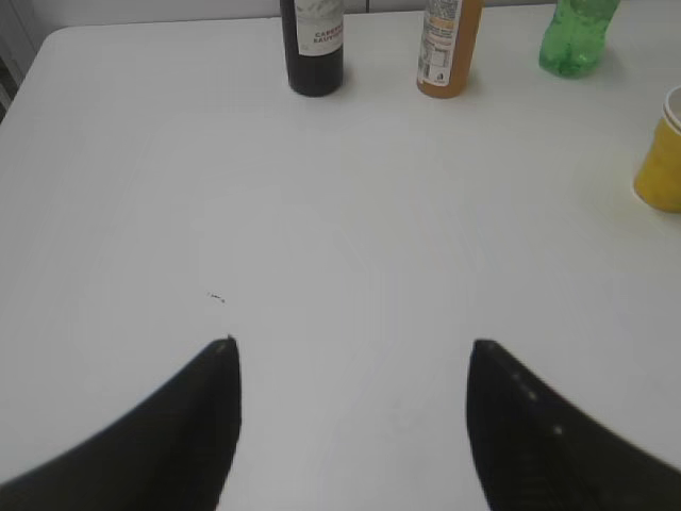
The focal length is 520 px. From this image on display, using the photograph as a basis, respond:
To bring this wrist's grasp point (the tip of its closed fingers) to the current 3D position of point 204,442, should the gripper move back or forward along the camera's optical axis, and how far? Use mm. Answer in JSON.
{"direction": "back", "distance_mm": 25}

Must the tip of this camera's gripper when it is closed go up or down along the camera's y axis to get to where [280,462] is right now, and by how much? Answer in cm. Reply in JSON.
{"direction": "down", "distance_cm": 10.1}

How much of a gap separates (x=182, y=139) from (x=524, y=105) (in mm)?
345

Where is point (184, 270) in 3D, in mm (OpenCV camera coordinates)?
(-123, 23, 405)

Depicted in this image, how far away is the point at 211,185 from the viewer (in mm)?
464

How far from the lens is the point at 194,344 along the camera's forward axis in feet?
1.198

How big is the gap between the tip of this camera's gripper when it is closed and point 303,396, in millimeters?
233

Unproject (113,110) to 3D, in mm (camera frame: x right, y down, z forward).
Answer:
(-230, -130, 525)

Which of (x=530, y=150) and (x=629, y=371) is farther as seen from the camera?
(x=530, y=150)

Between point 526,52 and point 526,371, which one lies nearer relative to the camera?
point 526,371

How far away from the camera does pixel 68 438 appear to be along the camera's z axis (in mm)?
323

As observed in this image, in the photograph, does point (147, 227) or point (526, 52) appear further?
point (526, 52)

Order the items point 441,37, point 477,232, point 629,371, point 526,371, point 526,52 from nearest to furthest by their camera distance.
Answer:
1. point 526,371
2. point 629,371
3. point 477,232
4. point 441,37
5. point 526,52

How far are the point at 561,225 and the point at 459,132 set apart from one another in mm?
139

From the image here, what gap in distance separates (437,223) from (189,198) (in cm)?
21.3

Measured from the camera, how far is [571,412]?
0.087 meters

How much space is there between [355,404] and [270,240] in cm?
15.3

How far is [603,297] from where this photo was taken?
38.9 centimetres

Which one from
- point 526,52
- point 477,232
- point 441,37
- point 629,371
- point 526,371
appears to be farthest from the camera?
point 526,52

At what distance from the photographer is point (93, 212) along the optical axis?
17.31 inches

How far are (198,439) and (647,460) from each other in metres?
0.070

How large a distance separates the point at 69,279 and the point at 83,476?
37.2 centimetres

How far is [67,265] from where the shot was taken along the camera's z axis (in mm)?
404

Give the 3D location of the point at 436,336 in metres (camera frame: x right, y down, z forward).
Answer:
(0.065, 0.068, 0.368)

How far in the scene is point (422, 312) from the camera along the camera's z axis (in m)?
0.380

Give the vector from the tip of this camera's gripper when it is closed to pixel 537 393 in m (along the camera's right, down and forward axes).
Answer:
(0.032, -0.005, -0.027)

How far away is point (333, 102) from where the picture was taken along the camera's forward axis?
54.3 centimetres
